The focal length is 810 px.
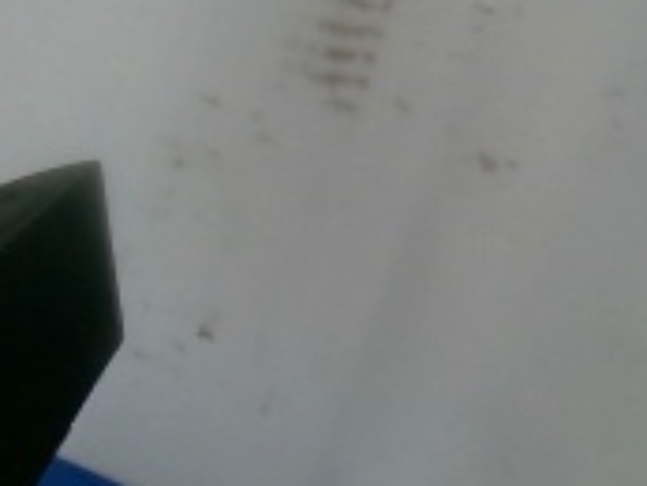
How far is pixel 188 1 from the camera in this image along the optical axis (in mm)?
364

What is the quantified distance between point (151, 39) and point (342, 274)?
0.137 m

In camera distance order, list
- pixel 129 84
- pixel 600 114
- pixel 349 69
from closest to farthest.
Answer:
1. pixel 600 114
2. pixel 349 69
3. pixel 129 84

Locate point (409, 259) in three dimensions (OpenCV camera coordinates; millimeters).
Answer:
(37, 7, 347)

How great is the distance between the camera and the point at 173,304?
372mm

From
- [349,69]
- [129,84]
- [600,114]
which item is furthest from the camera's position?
[129,84]

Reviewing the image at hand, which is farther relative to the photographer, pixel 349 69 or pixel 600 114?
pixel 349 69

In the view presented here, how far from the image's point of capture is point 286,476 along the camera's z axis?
1.194ft

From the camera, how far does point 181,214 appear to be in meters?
0.369

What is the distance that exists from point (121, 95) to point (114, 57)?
1.8 cm

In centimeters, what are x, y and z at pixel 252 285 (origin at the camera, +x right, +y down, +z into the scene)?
(-3.0, 1.8, 36.3)

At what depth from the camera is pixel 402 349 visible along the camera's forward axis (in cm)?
35.0

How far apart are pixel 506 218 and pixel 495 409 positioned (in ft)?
0.262

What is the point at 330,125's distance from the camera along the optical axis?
352mm

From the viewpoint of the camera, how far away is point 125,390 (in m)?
0.379

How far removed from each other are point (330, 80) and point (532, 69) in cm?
8.7

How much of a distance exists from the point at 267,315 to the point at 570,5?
0.186 metres

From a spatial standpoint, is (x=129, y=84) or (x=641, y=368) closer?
(x=641, y=368)

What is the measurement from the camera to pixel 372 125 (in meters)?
0.348

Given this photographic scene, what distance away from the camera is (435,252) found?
0.344 meters

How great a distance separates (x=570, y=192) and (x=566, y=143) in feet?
0.067

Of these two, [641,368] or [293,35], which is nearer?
[641,368]

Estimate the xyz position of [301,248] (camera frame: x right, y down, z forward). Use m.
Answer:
(-0.009, 0.002, 0.358)
